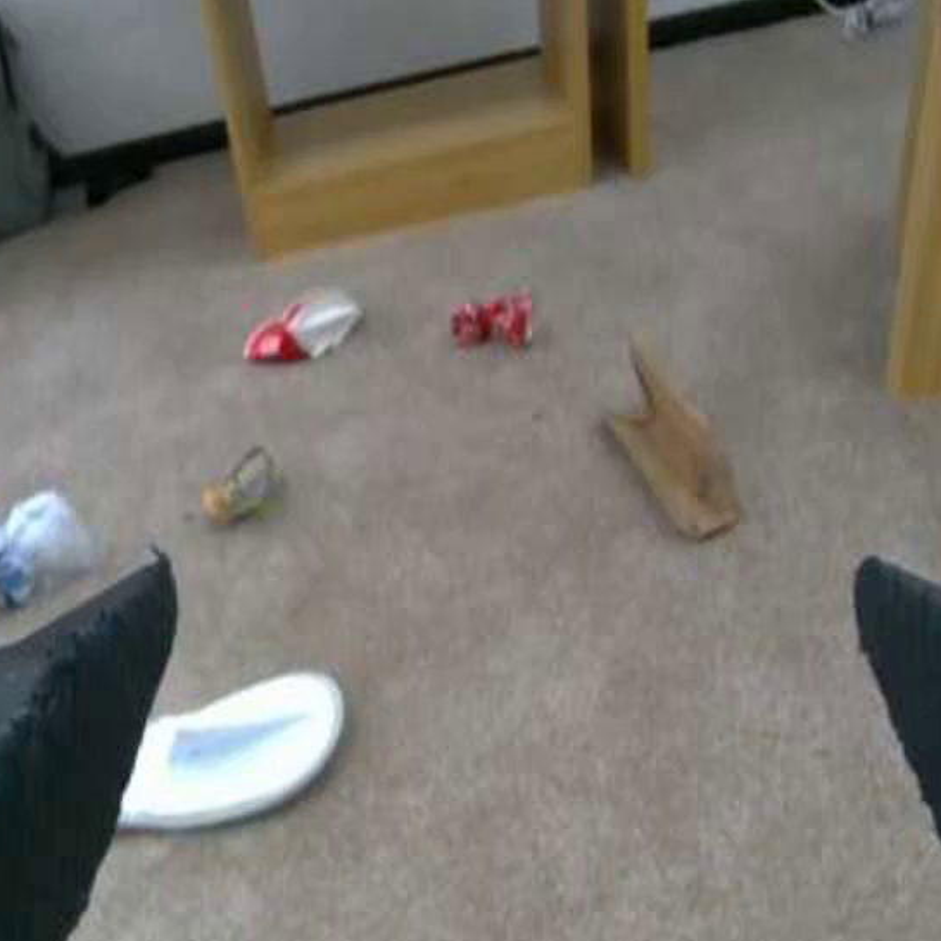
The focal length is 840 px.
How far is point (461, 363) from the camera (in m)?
1.076
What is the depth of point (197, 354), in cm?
122.0
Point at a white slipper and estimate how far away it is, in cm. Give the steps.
Pixel: (216, 764)
Opposite edges: (211, 705), (250, 816)
Size in pixels = √((250 − 211)² + (816 − 705)²) = 118 px
Real size ≈ 8.9 cm
Depth = focal length × real size / size in pixels = 840 × 8.9 / 118 = 63.4 cm
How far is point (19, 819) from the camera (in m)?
0.079
